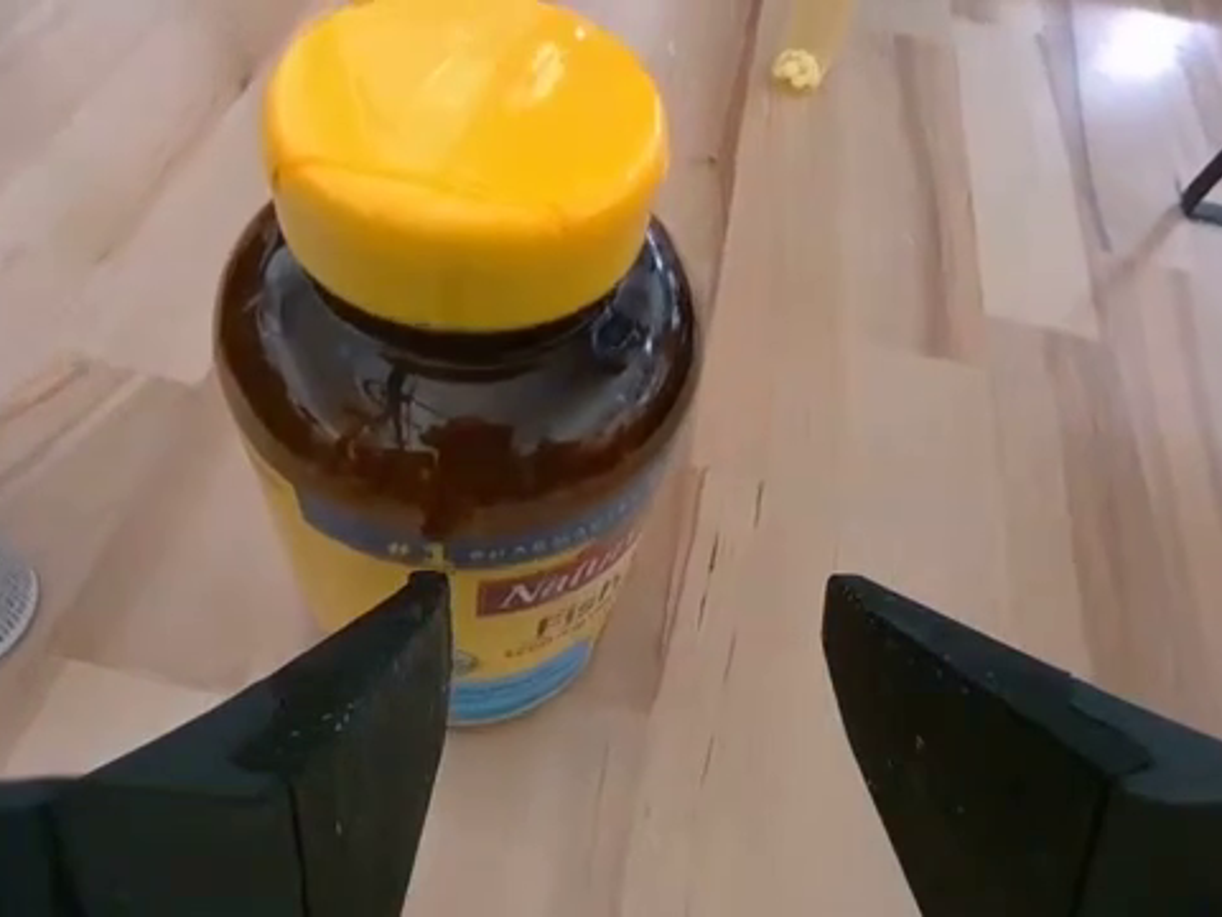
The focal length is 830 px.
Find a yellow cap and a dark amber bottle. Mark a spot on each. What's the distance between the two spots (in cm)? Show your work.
Yellow cap: pixel (467, 131), depth ≈ 9.0 cm
Dark amber bottle: pixel (456, 317), depth ≈ 9.3 cm
Gap across the image ≈ 2.0 cm
Depth gap = 9.3 - 9.0 = 0.3 cm
Straight-line distance = sqrt(gap across the image^2 + depth gap^2) = sqrt(2.0^2 + 0.3^2) = 2.0 cm
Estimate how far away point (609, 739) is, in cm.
19.1
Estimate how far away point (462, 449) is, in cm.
10.6
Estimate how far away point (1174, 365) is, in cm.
28.3
